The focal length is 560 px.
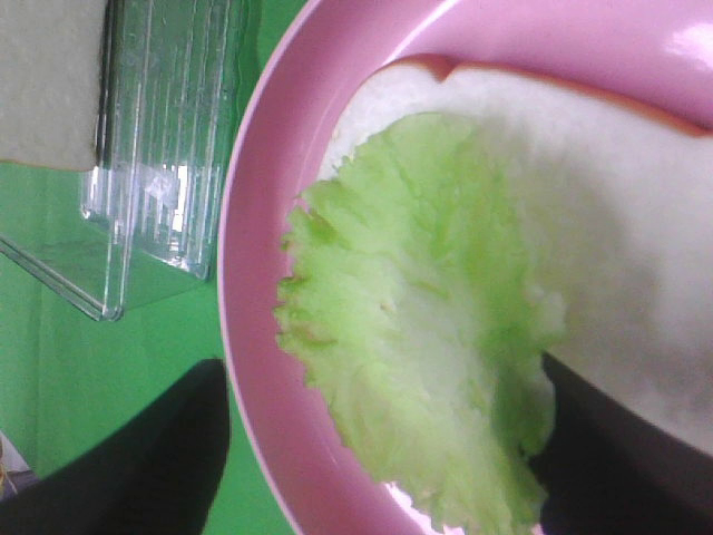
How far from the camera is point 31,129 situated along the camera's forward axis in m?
0.268

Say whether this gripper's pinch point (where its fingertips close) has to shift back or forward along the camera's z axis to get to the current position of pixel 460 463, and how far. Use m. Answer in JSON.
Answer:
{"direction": "forward", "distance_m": 0.030}

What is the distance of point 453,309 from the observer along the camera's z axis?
14.3cm

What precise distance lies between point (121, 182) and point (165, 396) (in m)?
0.217

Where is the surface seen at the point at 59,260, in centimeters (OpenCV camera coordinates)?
(-13.8, 0.6, 26.2)

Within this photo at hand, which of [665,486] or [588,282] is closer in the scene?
[665,486]

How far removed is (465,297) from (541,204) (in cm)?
3.0

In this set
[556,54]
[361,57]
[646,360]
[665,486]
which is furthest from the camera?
[361,57]

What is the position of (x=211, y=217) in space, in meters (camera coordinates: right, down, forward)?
(-0.064, -0.013, 0.245)

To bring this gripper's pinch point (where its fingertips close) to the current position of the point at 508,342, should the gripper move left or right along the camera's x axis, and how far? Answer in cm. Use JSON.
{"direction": "right", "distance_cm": 3.7}

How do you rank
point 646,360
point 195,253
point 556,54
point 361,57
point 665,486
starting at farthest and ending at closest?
point 195,253
point 361,57
point 556,54
point 646,360
point 665,486

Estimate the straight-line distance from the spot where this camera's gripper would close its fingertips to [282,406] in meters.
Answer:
0.083

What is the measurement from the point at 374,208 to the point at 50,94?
0.649ft

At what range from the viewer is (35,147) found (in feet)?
0.890

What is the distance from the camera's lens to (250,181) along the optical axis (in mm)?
190

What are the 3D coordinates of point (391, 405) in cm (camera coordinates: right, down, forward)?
(1.1, 4.7, 16.4)

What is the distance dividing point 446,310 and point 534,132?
4.9cm

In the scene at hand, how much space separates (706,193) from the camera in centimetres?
10.9

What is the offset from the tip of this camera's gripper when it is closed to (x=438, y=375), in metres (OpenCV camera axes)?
(0.022, 0.003, 0.029)

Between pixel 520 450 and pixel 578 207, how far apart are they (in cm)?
5.3

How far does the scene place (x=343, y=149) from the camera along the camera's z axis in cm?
16.7

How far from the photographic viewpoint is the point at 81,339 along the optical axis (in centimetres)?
33.6

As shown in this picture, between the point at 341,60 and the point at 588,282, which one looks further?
the point at 341,60

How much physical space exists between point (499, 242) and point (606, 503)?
2.71 inches

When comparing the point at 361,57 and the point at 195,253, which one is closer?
the point at 361,57

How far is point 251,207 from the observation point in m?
0.193

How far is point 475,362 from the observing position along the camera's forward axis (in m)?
0.141
